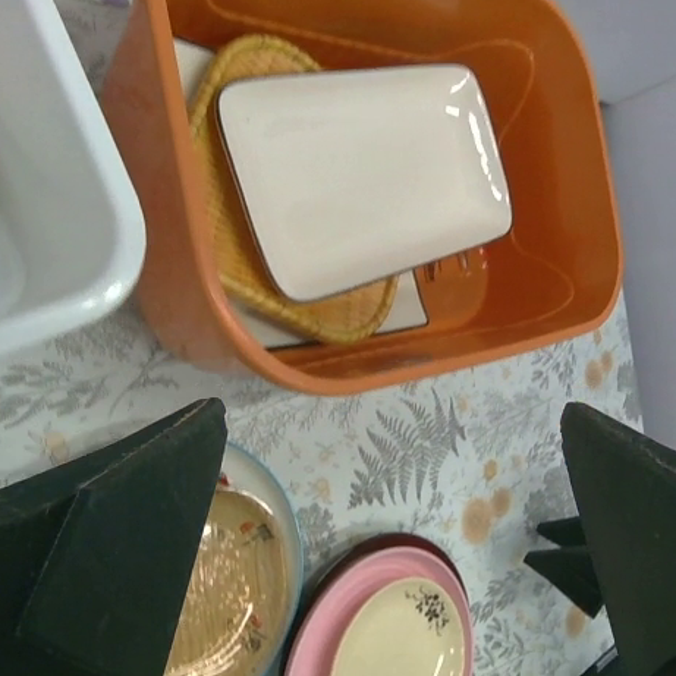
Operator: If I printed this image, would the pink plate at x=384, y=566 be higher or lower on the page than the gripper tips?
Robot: lower
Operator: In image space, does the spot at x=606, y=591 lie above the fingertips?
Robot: no
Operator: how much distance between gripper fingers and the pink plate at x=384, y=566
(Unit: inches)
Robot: 14 inches
